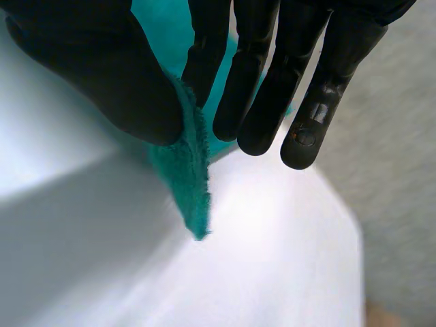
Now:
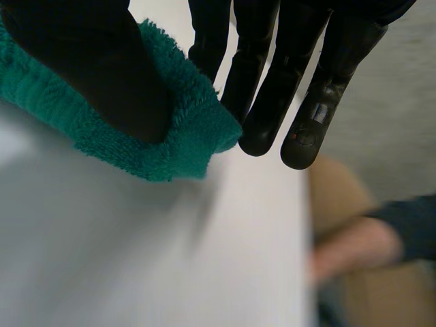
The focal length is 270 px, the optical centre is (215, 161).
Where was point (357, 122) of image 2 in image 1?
[415, 263]
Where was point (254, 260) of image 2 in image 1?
out of view
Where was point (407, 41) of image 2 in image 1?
out of view
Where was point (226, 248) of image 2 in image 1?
out of view
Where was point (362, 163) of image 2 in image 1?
[417, 305]
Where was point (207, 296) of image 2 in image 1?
out of view
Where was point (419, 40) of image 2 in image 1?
out of view
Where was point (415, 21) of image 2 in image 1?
out of view
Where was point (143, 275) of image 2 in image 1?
out of view
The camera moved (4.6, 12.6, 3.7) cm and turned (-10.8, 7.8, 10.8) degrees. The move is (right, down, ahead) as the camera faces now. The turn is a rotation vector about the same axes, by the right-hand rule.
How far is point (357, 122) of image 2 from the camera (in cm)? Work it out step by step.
Same point in image 1: (415, 263)
Lens distortion: small
Corrected for the turn = (415, 263) rotated by (10.8, -7.8, -10.8) degrees = (366, 172)
Disparity in y = 172 - 122 = 50 px
Pixels from centre = 172 - 161 = 11 px
Depth = (focal length * move down - pixels from centre * move ahead) / disparity = (270 * 12.6 - 11 * 3.7) / 50 = (3402 - 40.7) / 50 = 3361.3 / 50 = 67.2 cm
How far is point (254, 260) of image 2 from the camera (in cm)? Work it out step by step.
Same point in image 1: out of view, so can't triangulate
Depth by eye: about 22.0 cm
